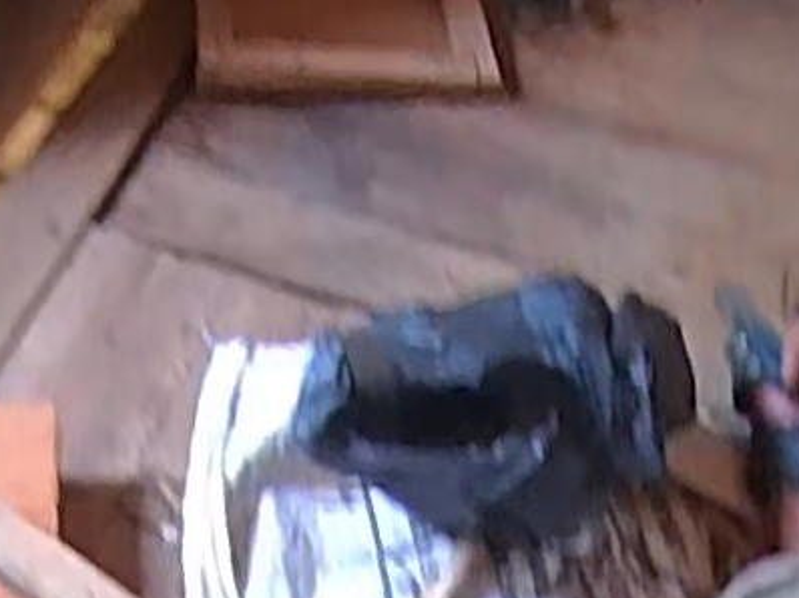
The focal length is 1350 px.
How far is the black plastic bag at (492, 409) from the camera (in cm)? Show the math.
Opposite edges: (291, 437), (685, 344)
Physical size ~ 27.6 cm
Size in the image = sqrt((685 - 291)**2 + (437 - 344)**2) = 405 px
Depth = focal length * physical size / size in the image = 1350 * 27.6 / 405 = 92.0 cm
